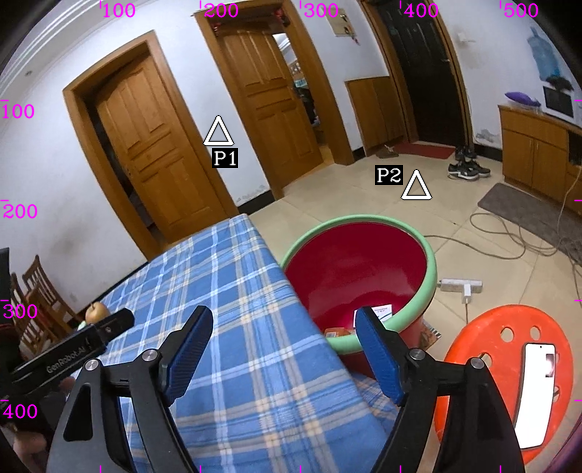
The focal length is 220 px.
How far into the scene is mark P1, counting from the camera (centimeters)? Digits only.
163
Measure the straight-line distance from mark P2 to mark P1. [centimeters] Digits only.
163
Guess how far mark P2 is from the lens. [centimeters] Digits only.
144
